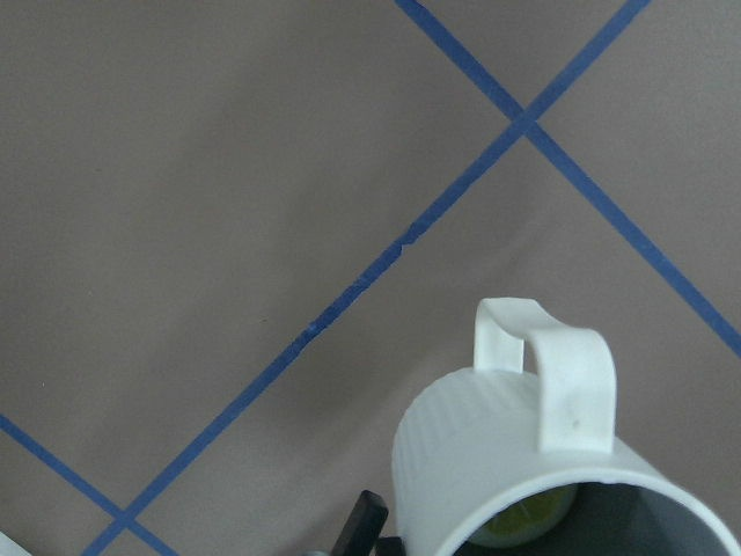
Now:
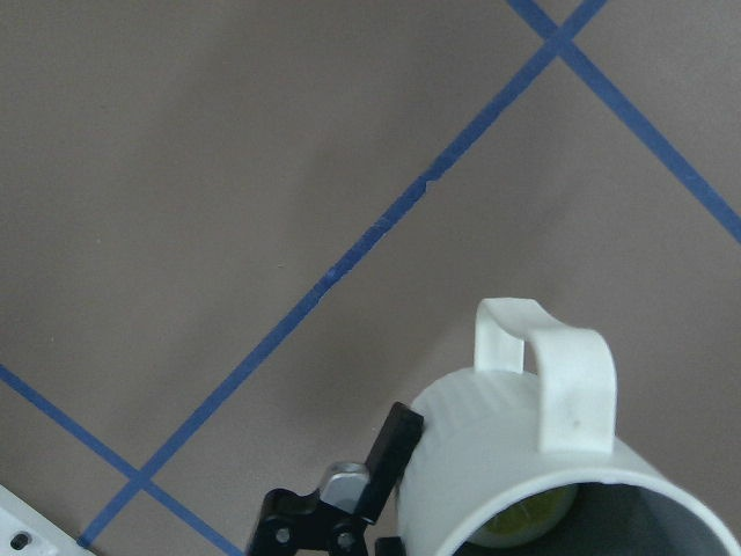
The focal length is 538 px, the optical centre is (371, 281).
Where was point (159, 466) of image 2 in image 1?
[143, 506]
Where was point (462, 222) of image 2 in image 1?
[435, 283]
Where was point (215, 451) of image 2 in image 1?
[198, 492]
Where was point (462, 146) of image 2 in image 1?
[435, 214]
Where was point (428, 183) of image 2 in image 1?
[404, 247]
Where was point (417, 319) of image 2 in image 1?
[392, 371]
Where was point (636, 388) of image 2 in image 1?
hidden
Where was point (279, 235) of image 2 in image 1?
[263, 291]
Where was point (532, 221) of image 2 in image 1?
[499, 283]
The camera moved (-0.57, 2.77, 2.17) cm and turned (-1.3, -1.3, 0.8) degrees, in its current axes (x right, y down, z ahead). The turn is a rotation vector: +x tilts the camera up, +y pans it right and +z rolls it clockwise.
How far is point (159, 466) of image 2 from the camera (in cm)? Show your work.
Same point in image 1: (143, 506)
Lens distortion: small
Without the rotation = (143, 506) rotated by (1.3, 1.3, -0.8) degrees = (162, 493)
Parallax in y = 493 - 466 = 27 px
Pixels from centre = 493 - 281 = 212 px
Depth = (focal length * move down - pixels from centre * move ahead) / parallax = (538 * 2.77 - 212 * 2.17) / 27 = (1490.26 - 460.04) / 27 = 1030.22 / 27 = 38.2 cm
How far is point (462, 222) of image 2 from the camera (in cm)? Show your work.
Same point in image 1: (435, 283)
Lens distortion: small
Without the rotation = (435, 283) rotated by (1.3, 1.3, -0.8) degrees = (447, 270)
Parallax in y = 270 - 222 = 48 px
Pixels from centre = 270 - 281 = -11 px
Depth = (focal length * move down - pixels from centre * move ahead) / parallax = (538 * 2.77 - (-11) * 2.17) / 48 = (1490.26 - (-23.87)) / 48 = 1514.13 / 48 = 31.5 cm
